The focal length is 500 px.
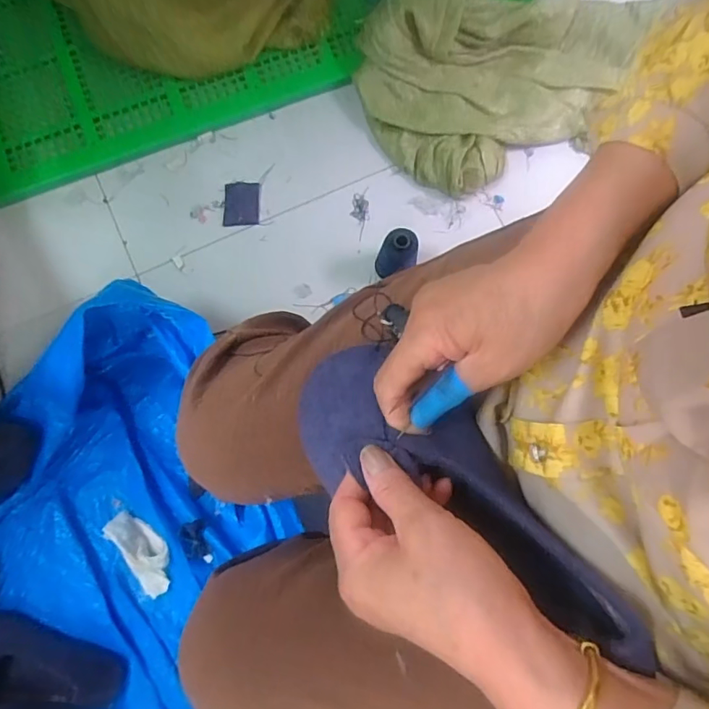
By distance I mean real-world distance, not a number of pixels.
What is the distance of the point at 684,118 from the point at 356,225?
2.143ft

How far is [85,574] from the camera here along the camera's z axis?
74.9 cm

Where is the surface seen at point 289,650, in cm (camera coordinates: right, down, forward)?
(-3.9, 17.8, 29.8)

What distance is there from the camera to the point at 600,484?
26.1cm

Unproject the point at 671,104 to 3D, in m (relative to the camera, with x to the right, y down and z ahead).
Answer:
(0.158, -0.125, 0.248)

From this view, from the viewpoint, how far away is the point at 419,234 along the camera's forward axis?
2.834 ft

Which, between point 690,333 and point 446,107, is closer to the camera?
point 690,333

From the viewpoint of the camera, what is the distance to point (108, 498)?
77.2 centimetres

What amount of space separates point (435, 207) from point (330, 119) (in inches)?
9.88

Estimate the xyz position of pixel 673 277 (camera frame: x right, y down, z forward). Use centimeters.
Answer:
(14.9, -3.6, 23.1)

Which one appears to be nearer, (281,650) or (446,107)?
(281,650)

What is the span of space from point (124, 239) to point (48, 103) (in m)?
0.29

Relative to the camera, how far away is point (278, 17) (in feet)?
2.83

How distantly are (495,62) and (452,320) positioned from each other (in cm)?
85.5

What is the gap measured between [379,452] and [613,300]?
0.491 ft

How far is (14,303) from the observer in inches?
32.97

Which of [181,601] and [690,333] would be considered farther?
[181,601]

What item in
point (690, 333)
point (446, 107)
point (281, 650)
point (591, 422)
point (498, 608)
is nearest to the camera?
point (690, 333)

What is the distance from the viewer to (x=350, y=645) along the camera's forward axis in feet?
0.99

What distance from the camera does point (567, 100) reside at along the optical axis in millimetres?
880

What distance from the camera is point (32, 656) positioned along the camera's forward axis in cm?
69.8

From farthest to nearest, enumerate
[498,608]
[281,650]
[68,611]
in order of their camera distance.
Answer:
[68,611], [281,650], [498,608]

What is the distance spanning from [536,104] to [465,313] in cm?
79.5
